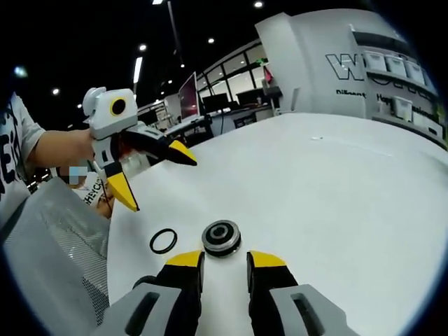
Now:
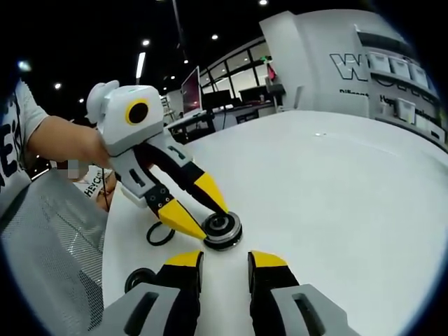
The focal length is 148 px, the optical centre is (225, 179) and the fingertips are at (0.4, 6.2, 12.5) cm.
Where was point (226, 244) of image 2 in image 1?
[226, 252]
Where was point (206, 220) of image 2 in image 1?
[207, 230]
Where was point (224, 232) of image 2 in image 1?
[224, 241]
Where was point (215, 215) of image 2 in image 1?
[215, 224]
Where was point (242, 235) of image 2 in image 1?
[241, 243]
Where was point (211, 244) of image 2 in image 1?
[211, 252]
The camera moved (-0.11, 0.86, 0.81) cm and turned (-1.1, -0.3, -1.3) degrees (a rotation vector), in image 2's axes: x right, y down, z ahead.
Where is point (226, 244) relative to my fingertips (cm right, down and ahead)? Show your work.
Same point in image 1: (226, 252)
Lens distortion: small
Corrected for the turn = (226, 252) rotated by (1.1, 0.3, 1.3) degrees = (225, 249)
Parallax in y = 249 − 244 = 5 px, too small to triangulate
Depth ≈ 13.1 cm
Right of the camera ≈ 0.1 cm
Down from the camera ≈ 6.2 cm
Offset = (right, down, depth) − fingertips = (0.1, 6.2, 13.1) − (0.4, 6.2, 12.5) = (-0.3, 0.0, 0.6) cm
Is that point where the fingertips would close? maybe
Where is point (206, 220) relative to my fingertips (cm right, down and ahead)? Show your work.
Same point in image 1: (207, 230)
Lens distortion: small
Corrected for the turn = (207, 230) rotated by (1.1, 0.3, 1.3) degrees = (207, 226)
Parallax in y = 226 − 220 = 6 px, too small to triangulate
Depth ≈ 15.4 cm
Right of the camera ≈ -2.0 cm
Down from the camera ≈ 4.5 cm
Offset = (right, down, depth) − fingertips = (-2.0, 4.5, 15.4) − (0.4, 6.2, 12.5) = (-2.4, -1.7, 2.9) cm
Is that point where the fingertips would close? no
